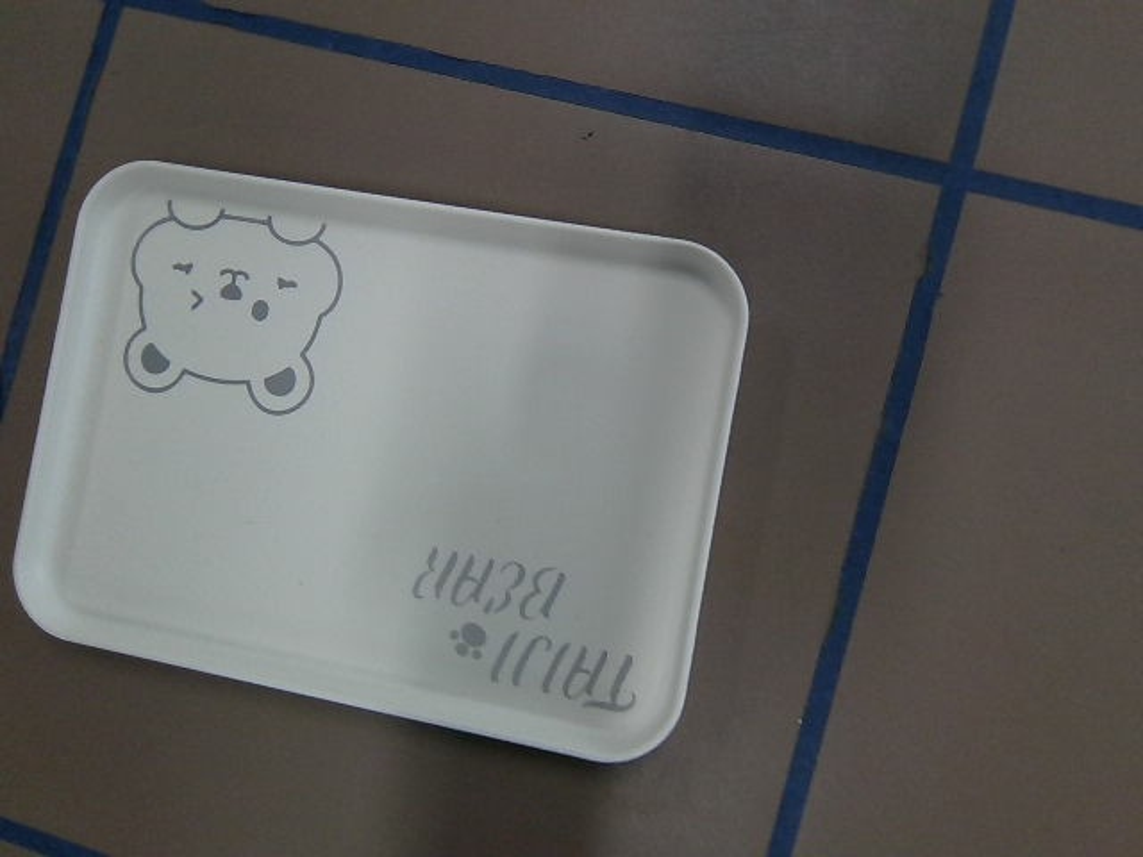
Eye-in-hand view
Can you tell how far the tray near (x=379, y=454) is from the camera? About 372 millimeters.
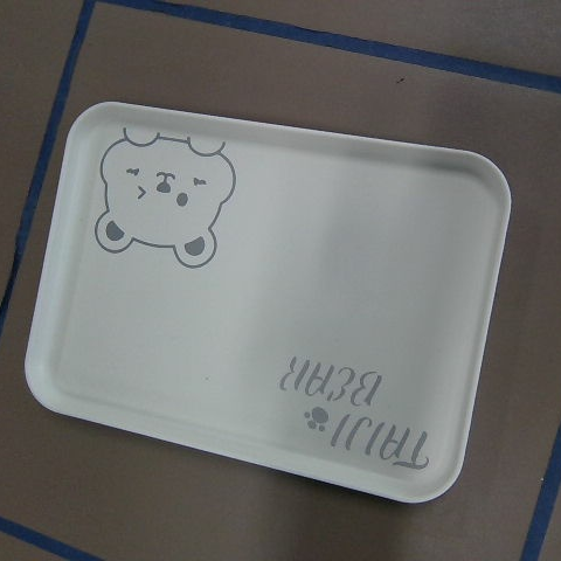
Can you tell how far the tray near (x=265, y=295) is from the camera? About 367 millimeters.
